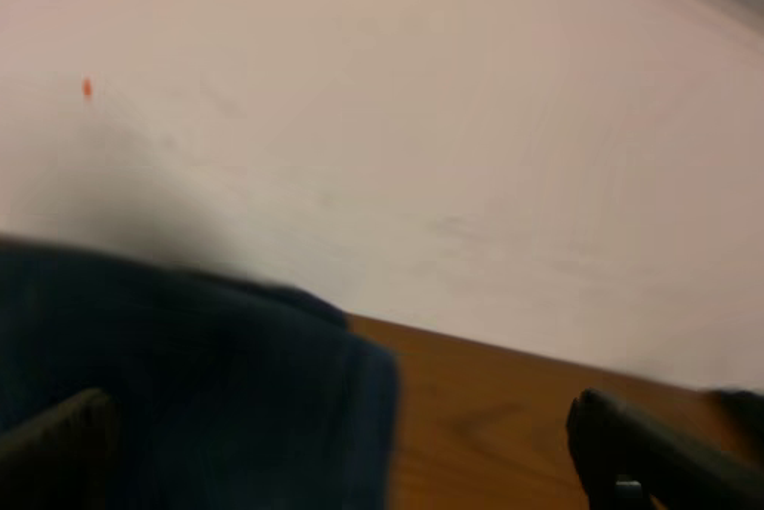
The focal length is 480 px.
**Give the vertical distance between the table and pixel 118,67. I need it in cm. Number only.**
19

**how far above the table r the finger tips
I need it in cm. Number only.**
29

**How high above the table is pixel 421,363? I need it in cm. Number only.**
0

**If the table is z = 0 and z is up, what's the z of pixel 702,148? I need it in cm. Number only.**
28

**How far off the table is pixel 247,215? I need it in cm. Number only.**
10

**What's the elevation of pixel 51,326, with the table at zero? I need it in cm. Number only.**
8

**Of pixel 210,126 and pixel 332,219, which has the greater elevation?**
pixel 210,126

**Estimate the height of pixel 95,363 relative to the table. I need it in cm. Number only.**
8

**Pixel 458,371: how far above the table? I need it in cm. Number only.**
0

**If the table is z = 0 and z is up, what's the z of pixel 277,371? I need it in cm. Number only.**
8

